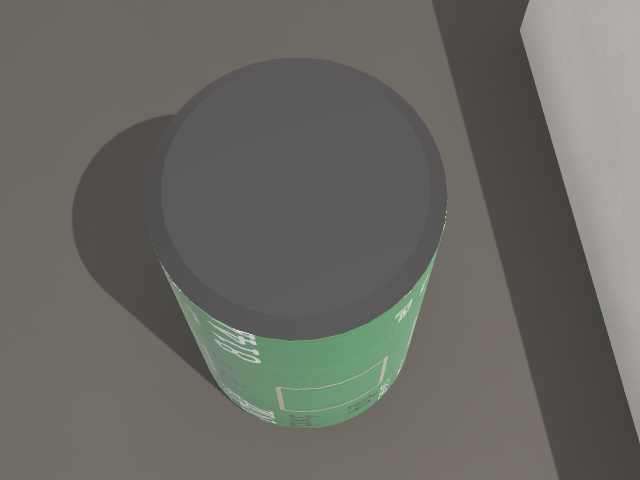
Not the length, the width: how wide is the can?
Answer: about 64mm
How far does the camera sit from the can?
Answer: about 240mm
